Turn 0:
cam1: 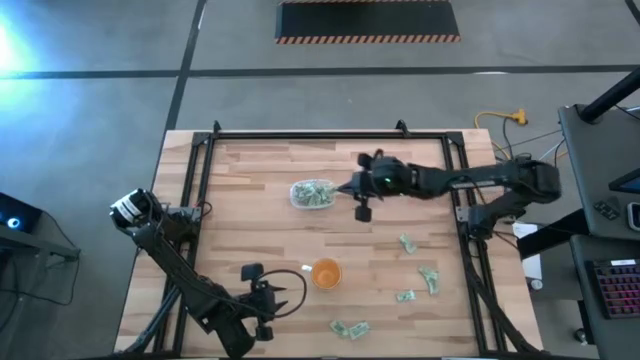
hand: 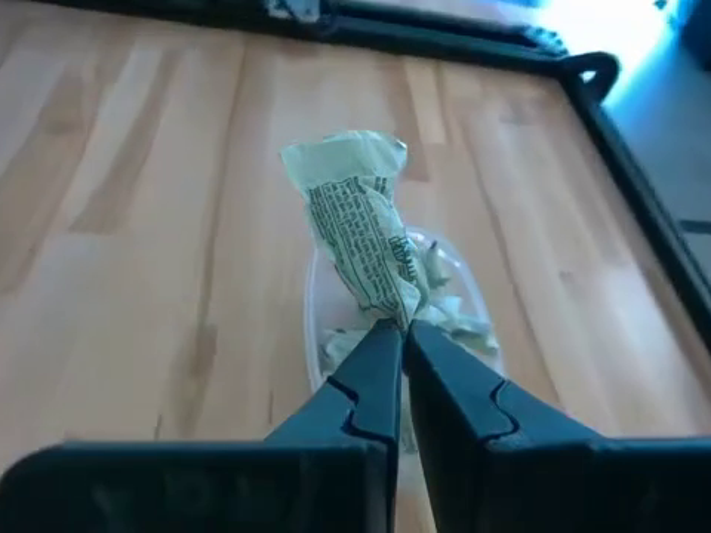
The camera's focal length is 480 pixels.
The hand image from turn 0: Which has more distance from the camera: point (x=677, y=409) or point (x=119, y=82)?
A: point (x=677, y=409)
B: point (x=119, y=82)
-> B
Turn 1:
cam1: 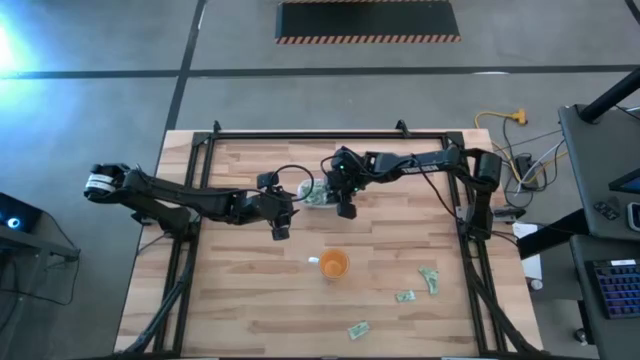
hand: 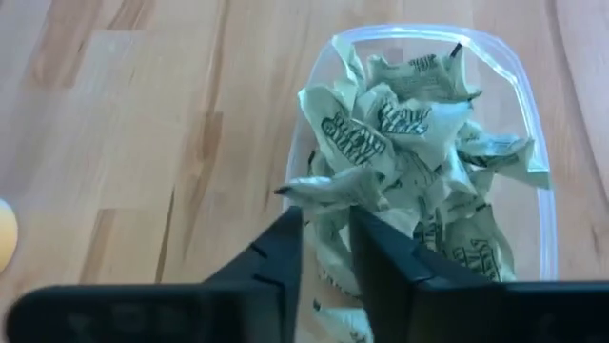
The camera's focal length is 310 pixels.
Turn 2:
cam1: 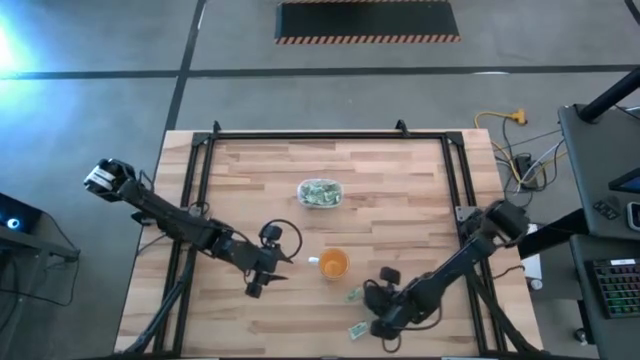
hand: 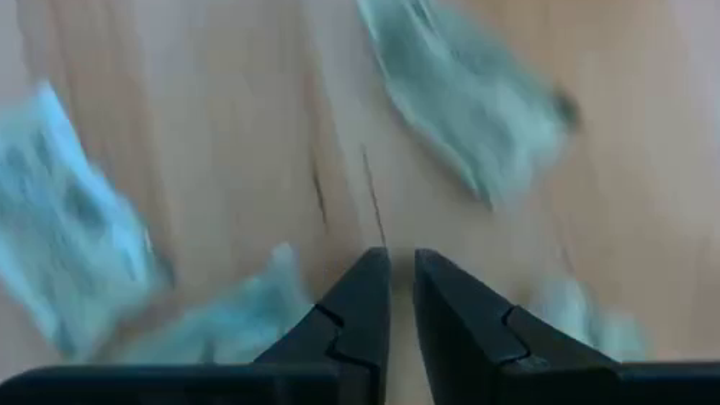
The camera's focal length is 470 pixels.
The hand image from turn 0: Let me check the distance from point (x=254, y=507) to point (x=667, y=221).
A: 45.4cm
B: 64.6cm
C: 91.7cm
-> A
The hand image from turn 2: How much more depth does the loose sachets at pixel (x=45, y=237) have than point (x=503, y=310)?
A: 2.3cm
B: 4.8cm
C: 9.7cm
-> A
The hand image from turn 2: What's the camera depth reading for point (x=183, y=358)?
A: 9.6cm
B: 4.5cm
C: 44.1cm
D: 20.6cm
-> A
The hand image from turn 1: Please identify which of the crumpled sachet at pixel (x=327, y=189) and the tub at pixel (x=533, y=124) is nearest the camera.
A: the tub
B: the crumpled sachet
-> B
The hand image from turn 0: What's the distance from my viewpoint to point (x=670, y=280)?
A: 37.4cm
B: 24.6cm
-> A
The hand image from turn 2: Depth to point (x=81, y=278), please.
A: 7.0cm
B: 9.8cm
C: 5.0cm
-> B
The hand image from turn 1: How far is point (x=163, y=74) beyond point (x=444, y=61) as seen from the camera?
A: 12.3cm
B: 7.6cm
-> B
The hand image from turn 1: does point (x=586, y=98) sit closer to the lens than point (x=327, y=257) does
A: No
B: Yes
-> A
